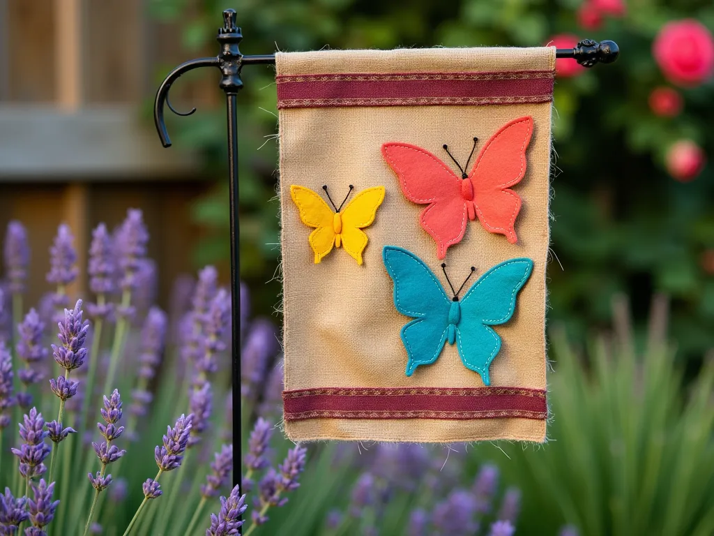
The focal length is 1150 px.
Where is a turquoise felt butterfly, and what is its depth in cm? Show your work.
Location: (453, 310)
Edges: (395, 301), (510, 316)
Apparent size = √((510 - 395)² + (316 - 301)²) = 116 px
True size ≈ 10.9 cm
Distance from the camera = focal length × true size / apparent size = 1150 × 10.9 / 116 = 108.1 cm
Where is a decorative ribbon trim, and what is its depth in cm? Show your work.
Location: (415, 90)
Edges: (277, 92), (552, 86)
Apparent size = √((552 - 277)² + (92 - 86)²) = 275 px
True size ≈ 25.5 cm
Distance from the camera = focal length × true size / apparent size = 1150 × 25.5 / 275 = 106.6 cm
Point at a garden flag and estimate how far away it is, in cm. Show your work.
Location: (415, 241)
Edges: (413, 439), (415, 50)
Apparent size = √((415 - 413)² + (439 - 50)²) = 389 px
True size ≈ 36.5 cm
Distance from the camera = focal length × true size / apparent size = 1150 × 36.5 / 389 = 107.9 cm
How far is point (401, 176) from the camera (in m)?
1.074
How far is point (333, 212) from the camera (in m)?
1.081
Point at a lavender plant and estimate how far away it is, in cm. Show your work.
Location: (69, 363)
Edges: (51, 481), (78, 299)
Apparent size = √((78 - 51)² + (481 - 299)²) = 184 px
True size ≈ 15.5 cm
Distance from the camera = focal length × true size / apparent size = 1150 × 15.5 / 184 = 96.9 cm
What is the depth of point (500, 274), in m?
1.079
